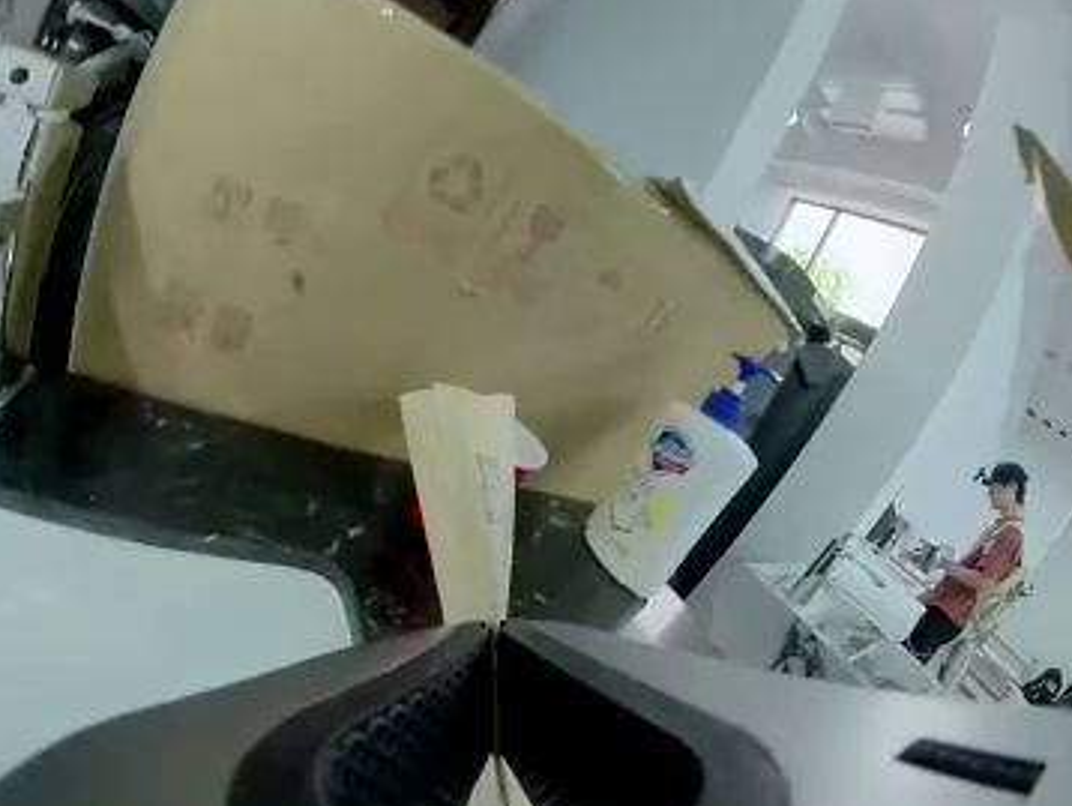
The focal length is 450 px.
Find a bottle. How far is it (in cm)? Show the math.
Location: (675, 492)
Edges: (651, 444), (725, 500)
Size in the image = √((725 − 651)² + (500 − 444)²) = 93 px
Actual size ≈ 7.0 cm
Distance from the camera = focal length × actual size ÷ size in the image = 450 × 7.0 ÷ 93 = 33.9 cm
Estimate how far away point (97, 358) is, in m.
0.239
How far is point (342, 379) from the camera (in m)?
0.292
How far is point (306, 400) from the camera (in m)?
0.294
